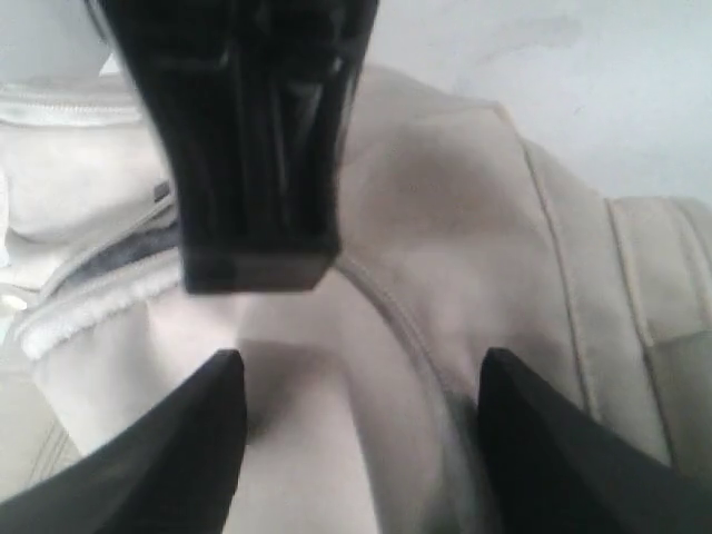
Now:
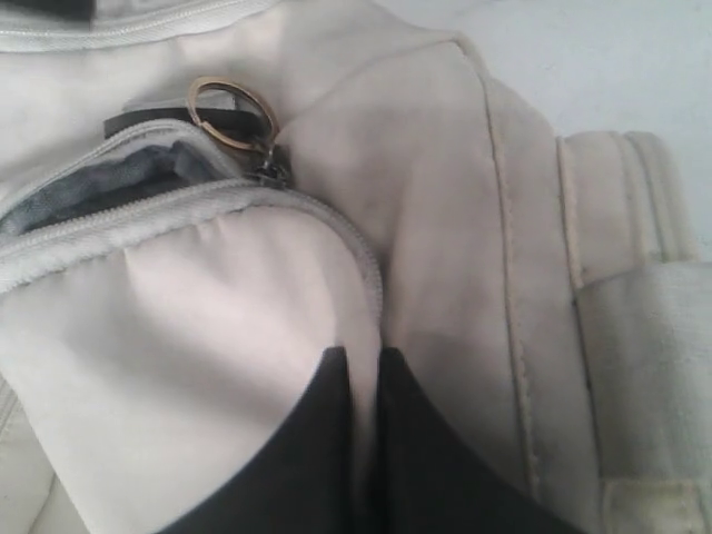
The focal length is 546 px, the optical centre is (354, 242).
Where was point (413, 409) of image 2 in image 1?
on the gripper
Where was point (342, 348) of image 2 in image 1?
moved
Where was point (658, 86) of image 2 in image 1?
[692, 125]
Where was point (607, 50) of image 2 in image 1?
[640, 89]
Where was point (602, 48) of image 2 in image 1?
[634, 87]
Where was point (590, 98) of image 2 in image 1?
[622, 138]
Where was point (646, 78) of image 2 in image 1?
[680, 117]
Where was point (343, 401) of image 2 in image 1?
on the gripper
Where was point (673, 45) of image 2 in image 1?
[707, 82]
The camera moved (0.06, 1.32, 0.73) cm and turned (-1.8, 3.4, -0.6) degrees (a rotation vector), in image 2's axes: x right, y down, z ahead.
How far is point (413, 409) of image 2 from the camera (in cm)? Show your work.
Match in image 1: it moves with the camera, so can't triangulate
Depth by eye ≈ 8.9 cm
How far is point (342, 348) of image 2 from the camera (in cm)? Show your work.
Match in image 1: it moved, so can't triangulate
Depth by eye ≈ 11.5 cm
